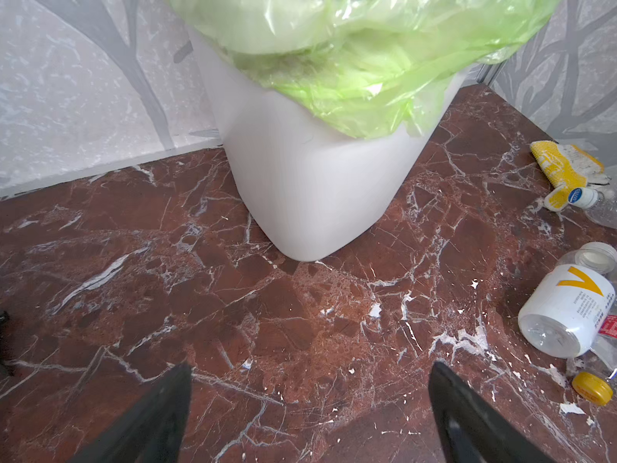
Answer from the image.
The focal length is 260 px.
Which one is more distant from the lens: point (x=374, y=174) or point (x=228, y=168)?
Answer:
Point (x=228, y=168).
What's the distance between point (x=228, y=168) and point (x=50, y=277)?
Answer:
Approximately 0.282 m.
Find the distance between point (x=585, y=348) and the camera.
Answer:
Approximately 0.284 m.
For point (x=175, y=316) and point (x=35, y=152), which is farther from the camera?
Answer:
Point (x=35, y=152).
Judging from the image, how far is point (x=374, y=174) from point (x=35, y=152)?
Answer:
Approximately 0.525 m.
